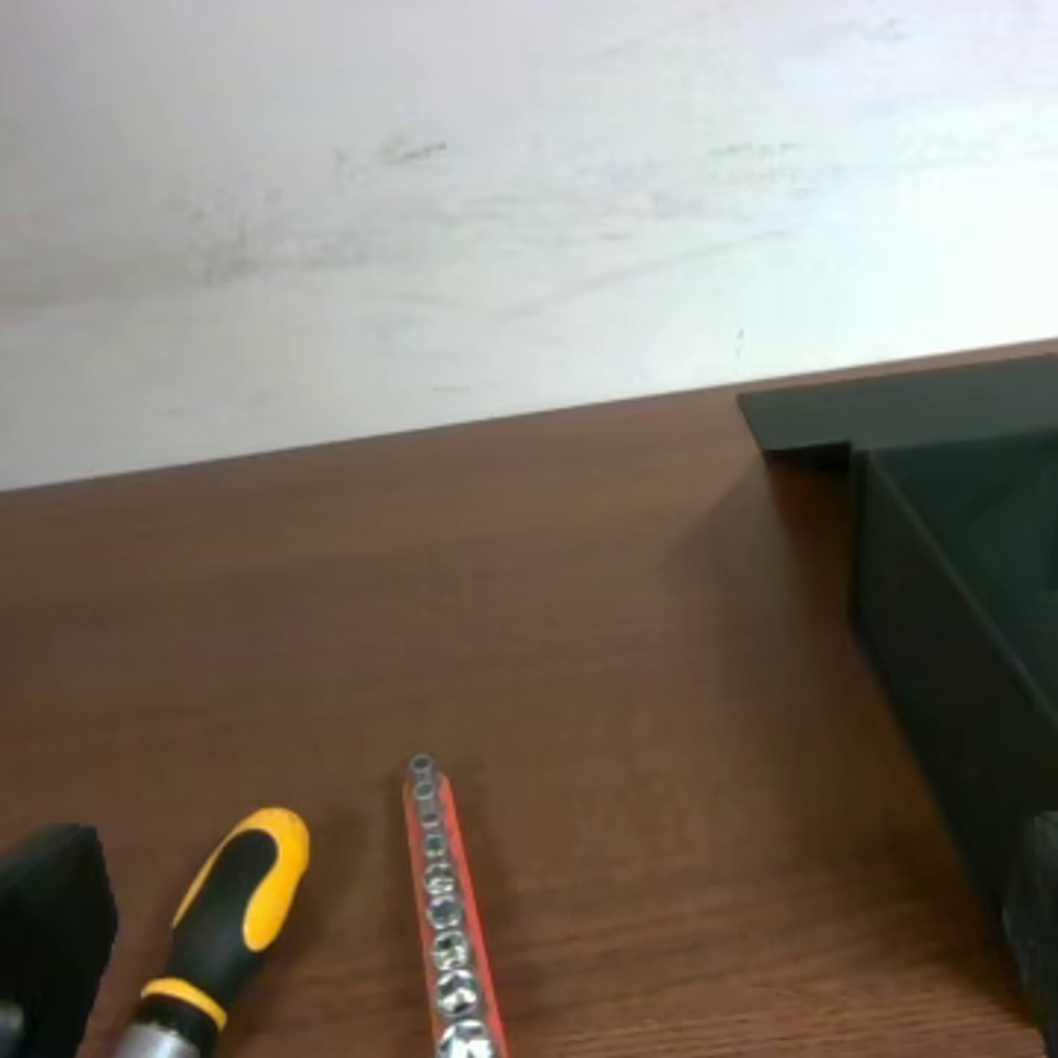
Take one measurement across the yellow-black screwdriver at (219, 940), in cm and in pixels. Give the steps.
Real size ≈ 2.8 cm
Edge pixels: (173, 918), (260, 961)
Size in pixels = √((260 - 173)² + (961 - 918)²) = 97 px
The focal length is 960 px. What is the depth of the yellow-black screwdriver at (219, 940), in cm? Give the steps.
Depth = focal length × real size / size in pixels = 960 × 2.8 / 97 = 27.7 cm
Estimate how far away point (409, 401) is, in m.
0.62
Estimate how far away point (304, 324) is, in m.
0.59
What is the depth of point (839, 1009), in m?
0.25
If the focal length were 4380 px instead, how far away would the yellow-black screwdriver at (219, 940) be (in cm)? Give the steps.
Depth = focal length × real size / size in pixels = 4380 × 2.8 / 97 = 126.4 cm
